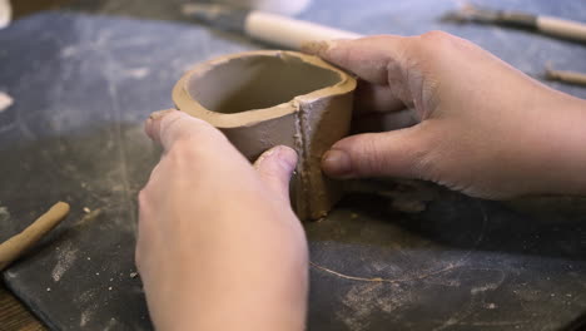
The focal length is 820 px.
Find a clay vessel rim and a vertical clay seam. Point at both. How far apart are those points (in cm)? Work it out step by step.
Clay vessel rim: pixel (261, 112), depth ~ 41.3 cm
Vertical clay seam: pixel (303, 156), depth ~ 43.7 cm
Gap across the image ~ 3.1 cm
Depth gap = 43.7 - 41.3 = 2.4 cm
Straight-line distance = sqrt(gap across the image**2 + depth gap**2) = sqrt(3.1**2 + 2.4**2) = 3.9 cm
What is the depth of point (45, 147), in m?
0.528
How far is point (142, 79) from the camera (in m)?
0.610
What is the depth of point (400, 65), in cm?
43.8
